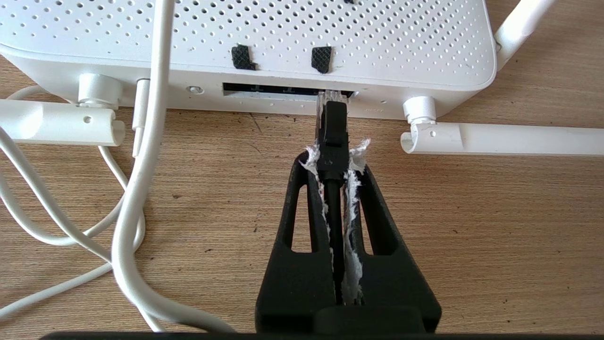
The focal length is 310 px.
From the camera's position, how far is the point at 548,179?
166 millimetres

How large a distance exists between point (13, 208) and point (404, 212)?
0.158 meters

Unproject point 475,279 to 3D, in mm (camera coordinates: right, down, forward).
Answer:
(83, 50, 144)

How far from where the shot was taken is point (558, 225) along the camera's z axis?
16.1 centimetres

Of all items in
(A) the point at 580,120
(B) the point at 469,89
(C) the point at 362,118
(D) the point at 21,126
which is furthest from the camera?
(A) the point at 580,120

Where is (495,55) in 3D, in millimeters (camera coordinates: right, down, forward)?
(89, -54, 138)

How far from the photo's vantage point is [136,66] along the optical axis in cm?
10.5

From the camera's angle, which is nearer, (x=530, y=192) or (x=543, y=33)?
(x=530, y=192)

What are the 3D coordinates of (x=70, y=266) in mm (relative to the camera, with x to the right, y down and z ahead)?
(-86, 34, 113)

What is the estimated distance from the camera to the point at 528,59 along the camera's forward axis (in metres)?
0.185

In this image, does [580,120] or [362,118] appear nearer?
[362,118]

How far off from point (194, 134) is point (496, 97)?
16.6 cm

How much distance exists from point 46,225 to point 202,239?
2.27 inches

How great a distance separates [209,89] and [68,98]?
0.058 metres

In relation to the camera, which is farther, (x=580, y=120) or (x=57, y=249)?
(x=580, y=120)

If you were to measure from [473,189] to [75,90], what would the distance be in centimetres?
18.5

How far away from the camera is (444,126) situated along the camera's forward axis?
13.2 centimetres

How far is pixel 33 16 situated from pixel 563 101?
261 millimetres

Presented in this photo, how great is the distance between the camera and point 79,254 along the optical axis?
11.4 cm

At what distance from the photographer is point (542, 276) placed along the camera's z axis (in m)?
0.152

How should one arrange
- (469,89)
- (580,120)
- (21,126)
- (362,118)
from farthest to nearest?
(580,120), (362,118), (469,89), (21,126)

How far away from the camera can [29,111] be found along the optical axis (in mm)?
100

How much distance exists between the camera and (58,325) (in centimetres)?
10.8
